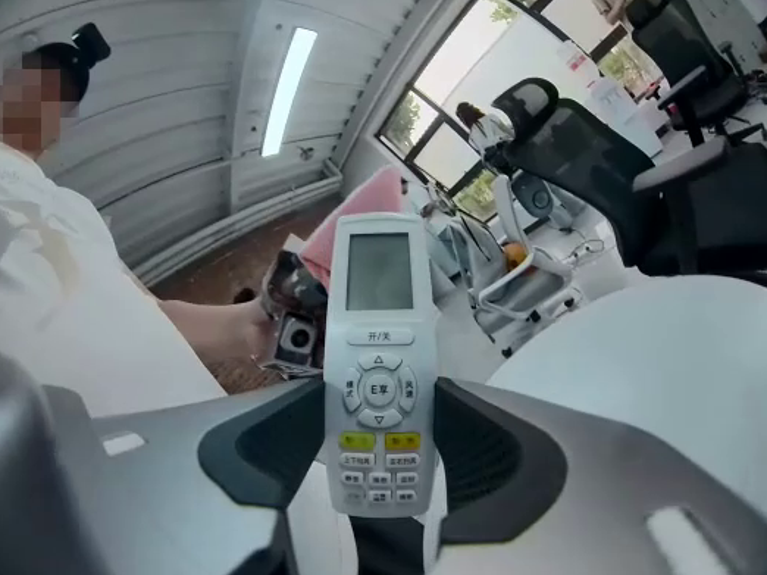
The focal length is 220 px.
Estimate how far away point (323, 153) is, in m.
3.06
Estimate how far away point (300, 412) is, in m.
0.07
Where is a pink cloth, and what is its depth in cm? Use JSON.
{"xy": [379, 194], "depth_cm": 14.5}
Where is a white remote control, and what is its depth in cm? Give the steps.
Pixel: (379, 359)
Edge pixels: (323, 364), (435, 366)
Size in the image = √((435 - 323)² + (366 - 364)²) = 112 px
Real size ≈ 4.9 cm
Depth = focal length × real size / size in the image = 220 × 4.9 / 112 = 9.6 cm
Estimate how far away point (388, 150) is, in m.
3.06
